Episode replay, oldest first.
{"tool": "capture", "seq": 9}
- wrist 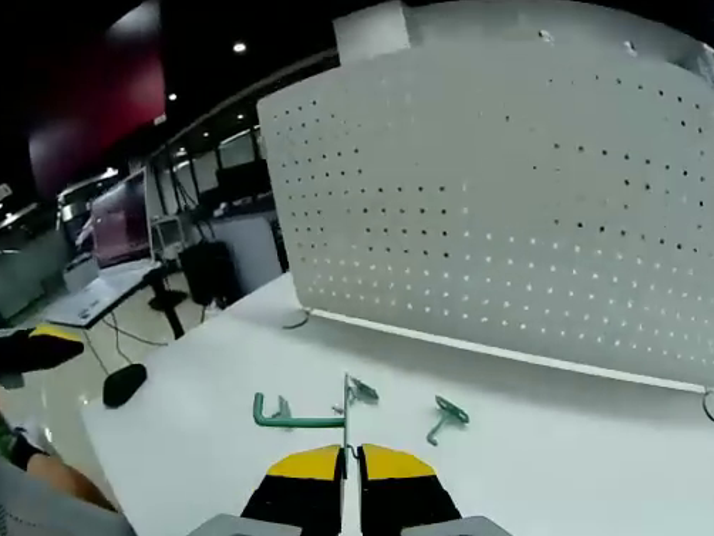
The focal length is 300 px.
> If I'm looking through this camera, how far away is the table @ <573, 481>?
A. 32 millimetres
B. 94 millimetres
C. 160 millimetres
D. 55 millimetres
C
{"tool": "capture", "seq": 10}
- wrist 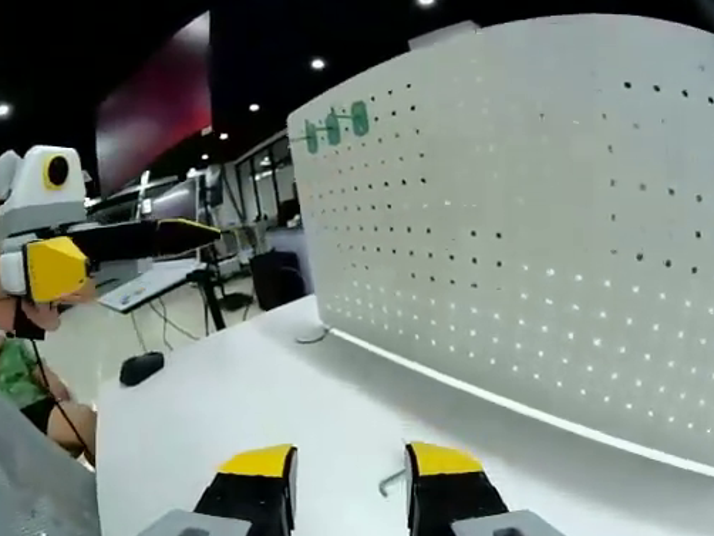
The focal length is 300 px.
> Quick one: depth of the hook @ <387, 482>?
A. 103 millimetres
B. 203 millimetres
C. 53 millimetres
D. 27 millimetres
B
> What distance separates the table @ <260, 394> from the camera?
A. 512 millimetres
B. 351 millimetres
B
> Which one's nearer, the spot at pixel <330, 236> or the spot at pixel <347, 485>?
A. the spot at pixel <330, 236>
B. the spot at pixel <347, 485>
B
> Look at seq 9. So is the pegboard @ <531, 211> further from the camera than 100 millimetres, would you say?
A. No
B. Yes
B
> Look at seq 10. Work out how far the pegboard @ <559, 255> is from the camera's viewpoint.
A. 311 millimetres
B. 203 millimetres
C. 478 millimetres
B
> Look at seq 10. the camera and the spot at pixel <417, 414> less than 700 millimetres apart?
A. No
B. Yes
B
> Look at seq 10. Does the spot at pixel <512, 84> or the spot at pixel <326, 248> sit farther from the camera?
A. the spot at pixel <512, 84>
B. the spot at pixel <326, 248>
B
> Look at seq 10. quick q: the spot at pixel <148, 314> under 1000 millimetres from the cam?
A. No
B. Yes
A
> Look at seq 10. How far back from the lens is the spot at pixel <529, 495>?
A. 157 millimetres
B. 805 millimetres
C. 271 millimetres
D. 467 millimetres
A
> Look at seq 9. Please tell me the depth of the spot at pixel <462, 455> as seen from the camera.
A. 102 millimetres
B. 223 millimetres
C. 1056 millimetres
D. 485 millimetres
B
